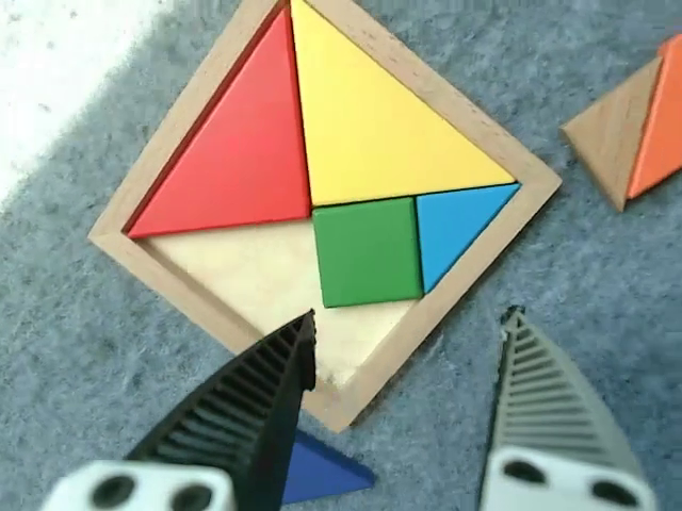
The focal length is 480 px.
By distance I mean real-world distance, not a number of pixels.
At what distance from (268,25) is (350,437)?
154mm

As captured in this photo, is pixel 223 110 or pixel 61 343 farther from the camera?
pixel 61 343

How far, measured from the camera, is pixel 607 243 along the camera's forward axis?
16.7 centimetres

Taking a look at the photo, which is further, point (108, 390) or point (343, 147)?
point (108, 390)

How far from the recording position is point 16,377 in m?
0.20

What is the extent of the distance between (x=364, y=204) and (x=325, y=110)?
34 millimetres

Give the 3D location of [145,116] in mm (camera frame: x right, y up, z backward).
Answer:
(-71, 52, -178)

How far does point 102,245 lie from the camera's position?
0.588ft

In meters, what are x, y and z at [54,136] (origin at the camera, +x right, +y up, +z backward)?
(-0.108, 0.045, -0.183)

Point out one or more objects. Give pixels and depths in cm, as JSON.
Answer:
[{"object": "green square", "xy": [368, 252], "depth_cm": 16.8}, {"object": "square wooden tray", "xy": [480, 252], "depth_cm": 16.5}, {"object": "yellow triangle", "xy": [373, 128], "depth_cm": 16.0}, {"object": "red triangle", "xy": [240, 149], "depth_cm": 16.6}, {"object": "light blue triangle", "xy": [453, 228], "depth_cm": 16.4}, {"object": "dark blue triangle", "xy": [314, 473], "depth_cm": 18.7}]

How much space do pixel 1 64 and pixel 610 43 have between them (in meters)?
0.22

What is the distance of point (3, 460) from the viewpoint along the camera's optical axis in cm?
21.3

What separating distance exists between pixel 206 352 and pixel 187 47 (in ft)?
0.38

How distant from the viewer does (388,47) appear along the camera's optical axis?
0.16 metres

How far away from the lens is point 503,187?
16.0 centimetres

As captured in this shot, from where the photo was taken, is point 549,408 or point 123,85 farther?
point 123,85

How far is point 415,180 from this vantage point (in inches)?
6.35

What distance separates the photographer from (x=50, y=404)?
0.20 metres
